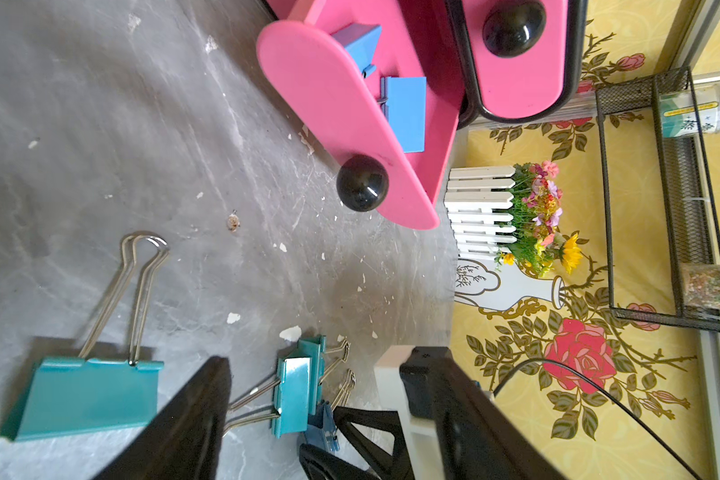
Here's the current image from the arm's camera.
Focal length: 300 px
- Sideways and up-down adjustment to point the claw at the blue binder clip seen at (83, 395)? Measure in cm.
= 9.9 to the left and 3.3 down
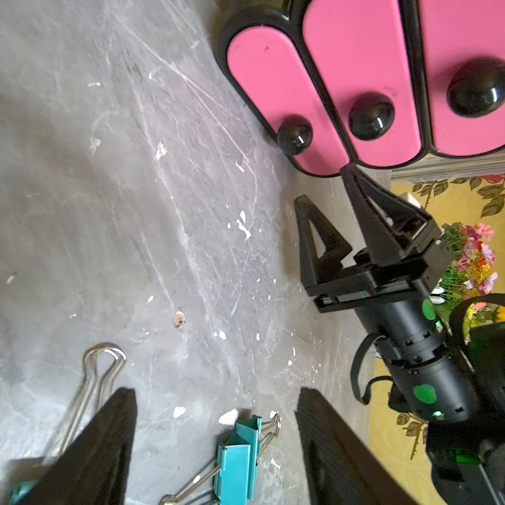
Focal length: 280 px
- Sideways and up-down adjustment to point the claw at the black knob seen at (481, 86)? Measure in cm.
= 15.6 to the right and 9.1 up
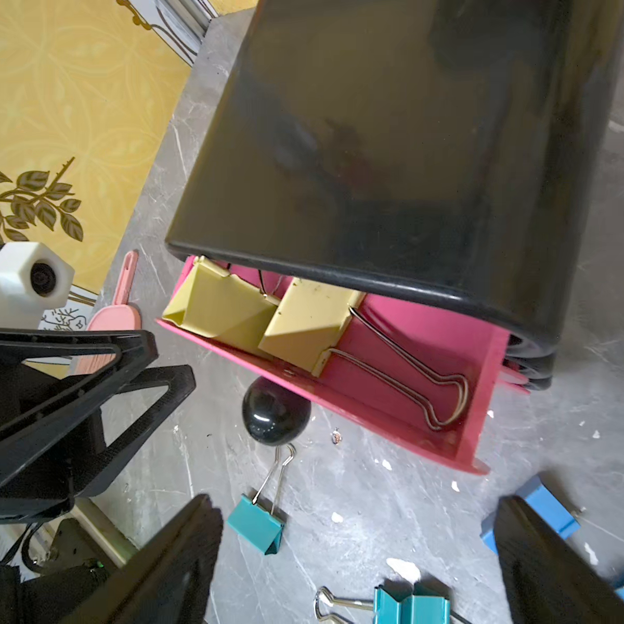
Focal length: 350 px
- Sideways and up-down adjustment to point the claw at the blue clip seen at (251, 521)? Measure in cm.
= 8.9 to the left and 20.4 down
